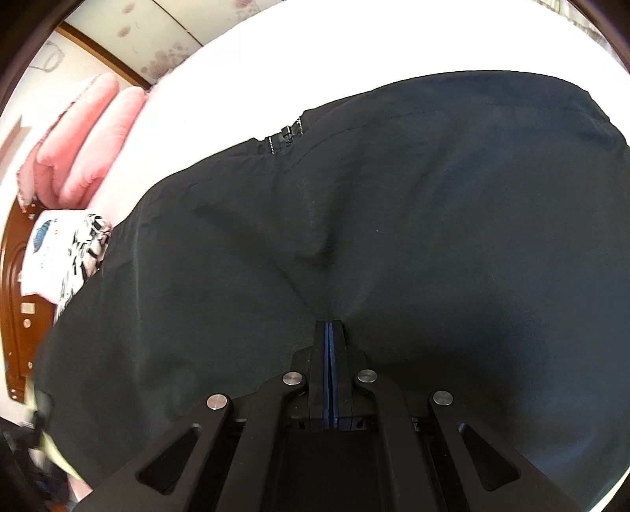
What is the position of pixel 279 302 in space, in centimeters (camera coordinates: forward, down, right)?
(15.5, 2.2, -2.8)

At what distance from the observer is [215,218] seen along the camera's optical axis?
0.603 feet

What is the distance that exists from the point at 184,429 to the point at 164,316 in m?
0.155

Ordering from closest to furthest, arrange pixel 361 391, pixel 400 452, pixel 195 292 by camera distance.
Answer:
1. pixel 400 452
2. pixel 361 391
3. pixel 195 292

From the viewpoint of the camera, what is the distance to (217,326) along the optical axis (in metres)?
0.162

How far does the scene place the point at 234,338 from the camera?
6.16 inches

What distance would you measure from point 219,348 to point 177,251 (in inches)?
3.61

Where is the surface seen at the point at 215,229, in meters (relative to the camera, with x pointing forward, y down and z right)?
(0.181, -0.032, -0.087)

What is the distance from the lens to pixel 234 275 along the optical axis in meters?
0.168

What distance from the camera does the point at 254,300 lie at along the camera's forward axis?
0.161 meters

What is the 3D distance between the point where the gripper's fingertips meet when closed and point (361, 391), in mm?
55

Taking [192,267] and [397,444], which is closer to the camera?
[397,444]

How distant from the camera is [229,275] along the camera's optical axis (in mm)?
169

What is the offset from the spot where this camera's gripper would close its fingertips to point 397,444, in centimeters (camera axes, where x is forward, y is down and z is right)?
(-8.0, 0.9, 1.8)

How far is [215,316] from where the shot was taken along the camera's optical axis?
16.4 cm

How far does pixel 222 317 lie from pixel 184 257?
0.064 metres

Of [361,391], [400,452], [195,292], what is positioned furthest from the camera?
[195,292]

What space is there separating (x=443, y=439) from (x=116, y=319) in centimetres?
31.7

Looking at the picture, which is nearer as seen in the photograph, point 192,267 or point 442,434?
point 442,434

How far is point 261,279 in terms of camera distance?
0.163m

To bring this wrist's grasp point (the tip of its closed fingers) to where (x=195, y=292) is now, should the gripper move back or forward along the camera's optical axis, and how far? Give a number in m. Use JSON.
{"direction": "forward", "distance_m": 0.043}

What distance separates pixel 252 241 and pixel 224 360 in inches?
3.48

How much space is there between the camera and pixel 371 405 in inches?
2.74

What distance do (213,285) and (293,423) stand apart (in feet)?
0.436

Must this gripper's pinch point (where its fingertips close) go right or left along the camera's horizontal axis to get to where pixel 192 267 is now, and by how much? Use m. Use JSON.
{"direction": "left", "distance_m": 0.106}

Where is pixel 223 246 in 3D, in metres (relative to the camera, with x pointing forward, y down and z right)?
(0.176, -0.017, -0.076)

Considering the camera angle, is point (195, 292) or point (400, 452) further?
point (195, 292)
